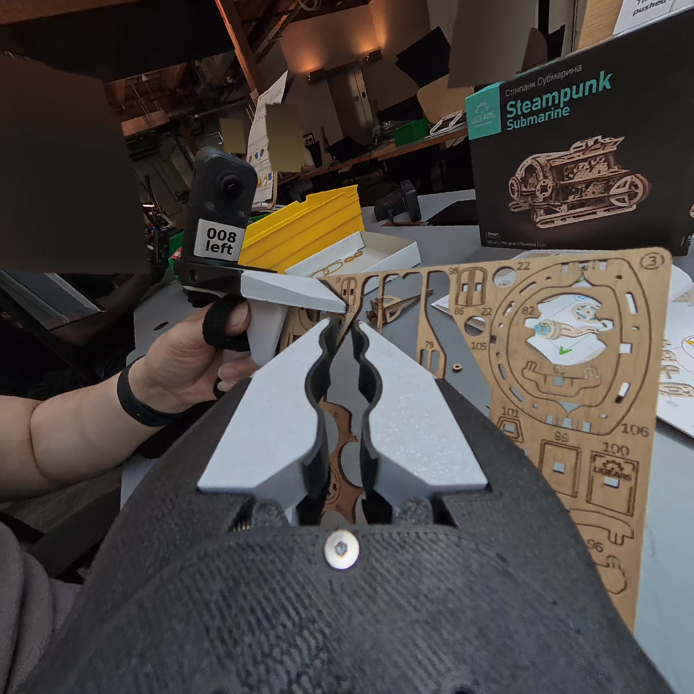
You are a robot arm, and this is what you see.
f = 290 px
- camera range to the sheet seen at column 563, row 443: 3.7 inches
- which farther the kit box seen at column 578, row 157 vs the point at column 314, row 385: the kit box seen at column 578, row 157
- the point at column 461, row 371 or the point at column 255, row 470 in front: the point at column 255, row 470
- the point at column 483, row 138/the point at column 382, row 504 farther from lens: the point at column 483, row 138
